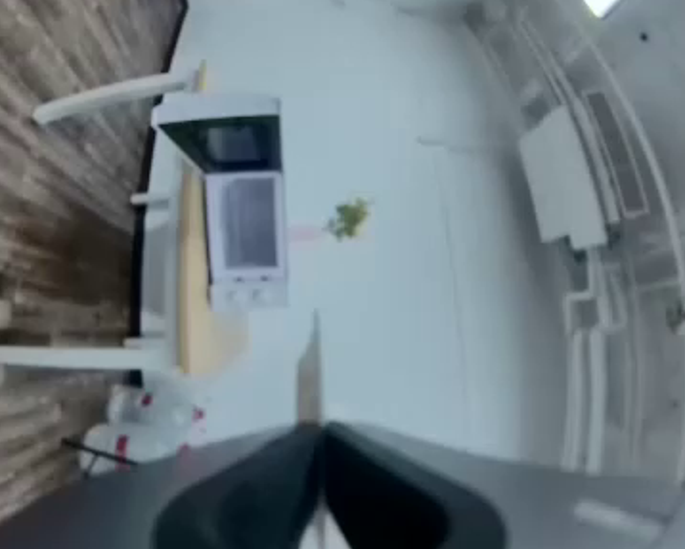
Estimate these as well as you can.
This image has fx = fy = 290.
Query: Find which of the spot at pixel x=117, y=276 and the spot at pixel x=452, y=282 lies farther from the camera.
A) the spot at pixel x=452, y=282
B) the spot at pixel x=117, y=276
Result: A
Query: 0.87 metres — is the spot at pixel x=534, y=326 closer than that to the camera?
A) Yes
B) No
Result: B
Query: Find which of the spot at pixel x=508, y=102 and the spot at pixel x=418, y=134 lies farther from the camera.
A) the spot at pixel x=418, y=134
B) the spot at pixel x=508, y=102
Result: B
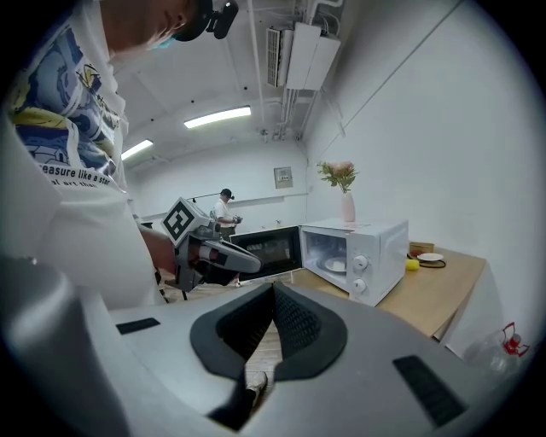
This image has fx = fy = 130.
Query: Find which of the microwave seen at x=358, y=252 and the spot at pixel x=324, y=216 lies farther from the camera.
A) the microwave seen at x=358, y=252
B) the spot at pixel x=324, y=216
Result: B
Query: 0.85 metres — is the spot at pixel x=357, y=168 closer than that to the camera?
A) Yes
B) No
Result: B
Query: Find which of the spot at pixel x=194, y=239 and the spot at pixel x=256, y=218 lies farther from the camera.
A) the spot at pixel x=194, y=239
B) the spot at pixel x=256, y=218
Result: B
